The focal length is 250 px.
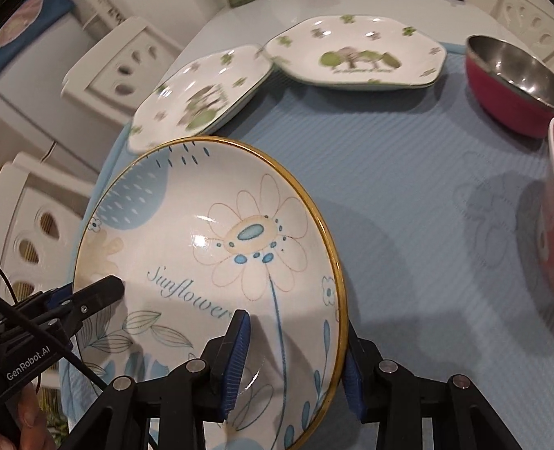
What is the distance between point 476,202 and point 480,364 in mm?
110

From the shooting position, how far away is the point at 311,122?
0.686 feet

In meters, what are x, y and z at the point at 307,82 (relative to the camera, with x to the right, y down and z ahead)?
(0.024, -0.119, 0.185)

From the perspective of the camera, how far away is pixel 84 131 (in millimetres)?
573

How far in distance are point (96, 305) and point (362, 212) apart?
18.9cm

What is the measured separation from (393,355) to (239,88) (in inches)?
11.51

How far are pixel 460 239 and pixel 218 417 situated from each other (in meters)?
0.165

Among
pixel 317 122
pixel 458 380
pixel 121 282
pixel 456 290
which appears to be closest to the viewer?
pixel 458 380

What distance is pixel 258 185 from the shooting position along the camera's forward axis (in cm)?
12.6

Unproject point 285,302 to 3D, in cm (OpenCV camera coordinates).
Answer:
(0.4, 3.7, 11.7)

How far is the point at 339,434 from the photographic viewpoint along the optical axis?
0.350 ft

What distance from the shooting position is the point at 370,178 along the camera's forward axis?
0.559ft

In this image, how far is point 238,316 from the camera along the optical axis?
0.110m

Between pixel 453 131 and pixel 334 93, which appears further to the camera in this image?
pixel 334 93

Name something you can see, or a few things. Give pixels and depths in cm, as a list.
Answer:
- blue quilted mat (406,193): 15.7 cm

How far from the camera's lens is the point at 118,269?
0.159m

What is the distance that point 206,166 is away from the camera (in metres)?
0.140

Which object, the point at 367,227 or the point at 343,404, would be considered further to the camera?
the point at 367,227
